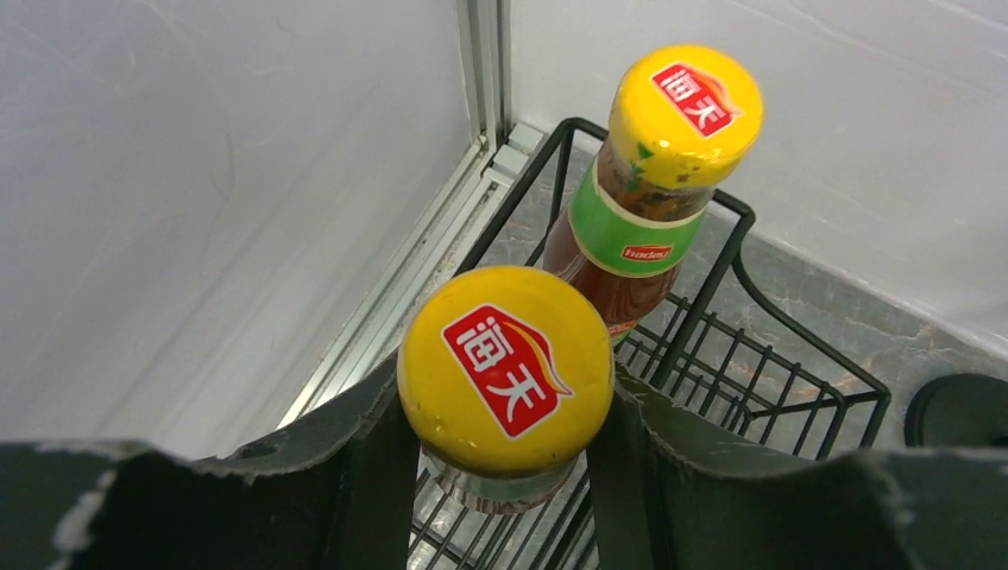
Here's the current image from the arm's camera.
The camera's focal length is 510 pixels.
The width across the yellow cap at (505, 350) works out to 4 cm.
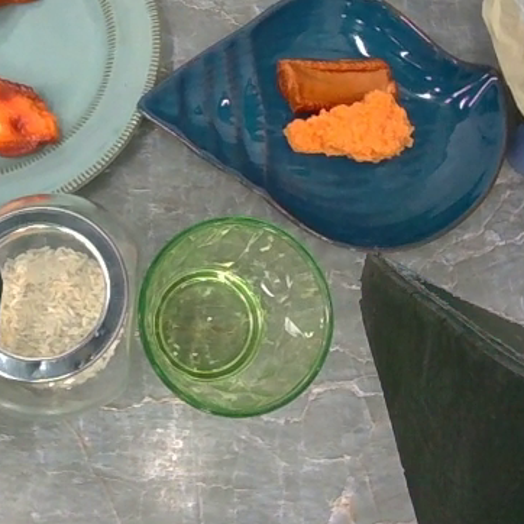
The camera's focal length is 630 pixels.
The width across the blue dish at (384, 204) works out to 17 cm.
